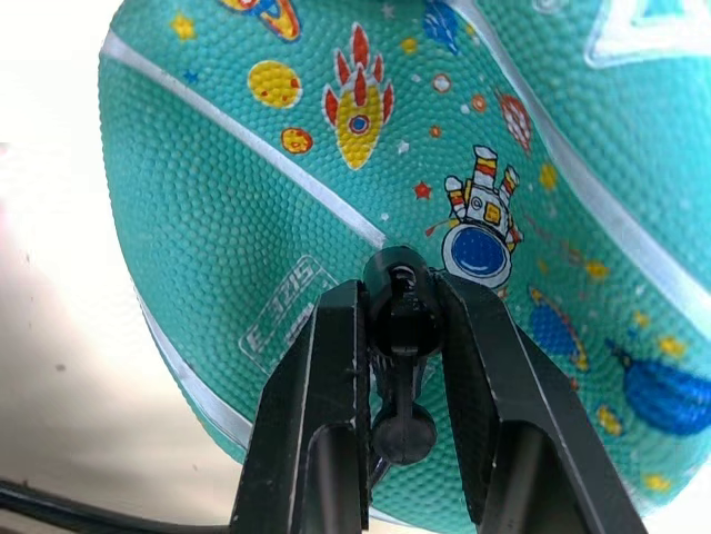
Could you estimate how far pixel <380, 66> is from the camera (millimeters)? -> 98 mm
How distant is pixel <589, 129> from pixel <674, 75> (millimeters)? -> 12 mm
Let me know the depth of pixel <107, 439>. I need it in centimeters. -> 16.5 cm
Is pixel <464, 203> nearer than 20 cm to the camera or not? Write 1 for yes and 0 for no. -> 1
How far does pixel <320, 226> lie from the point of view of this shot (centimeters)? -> 11.9 cm
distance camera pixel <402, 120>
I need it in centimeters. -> 10.8 cm
